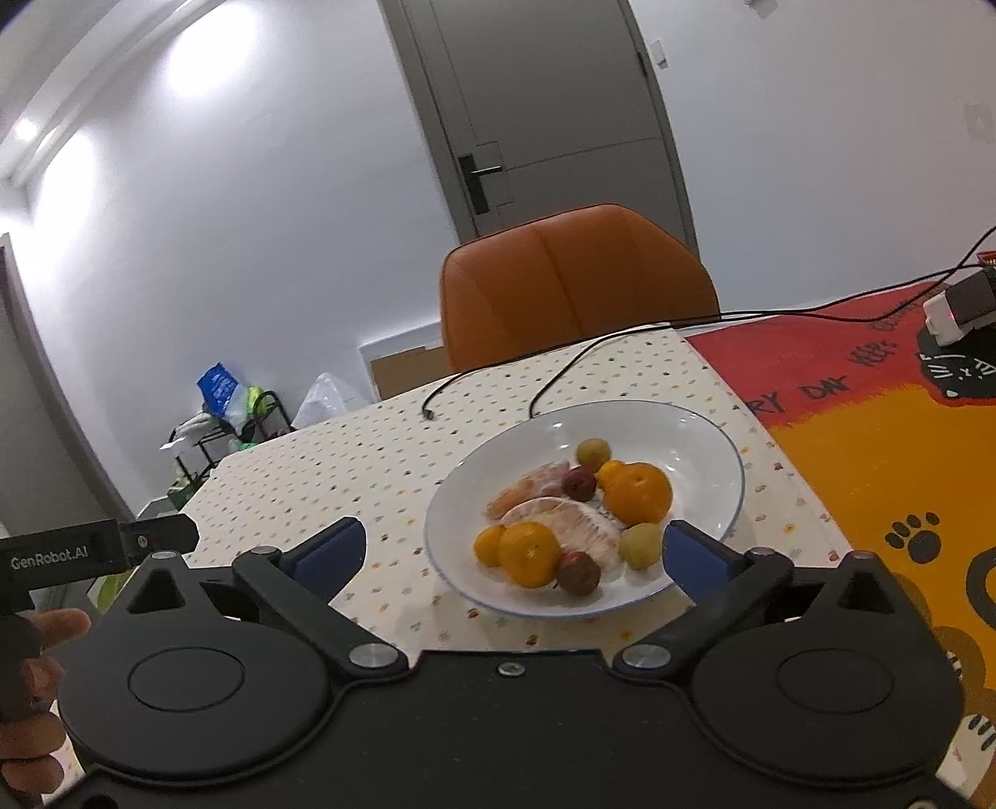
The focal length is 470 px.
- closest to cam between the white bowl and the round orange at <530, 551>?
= round orange
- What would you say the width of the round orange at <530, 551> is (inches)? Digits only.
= 1.4
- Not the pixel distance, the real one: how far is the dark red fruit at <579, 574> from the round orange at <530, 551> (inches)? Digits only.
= 1.2
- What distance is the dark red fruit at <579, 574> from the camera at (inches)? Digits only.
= 9.5
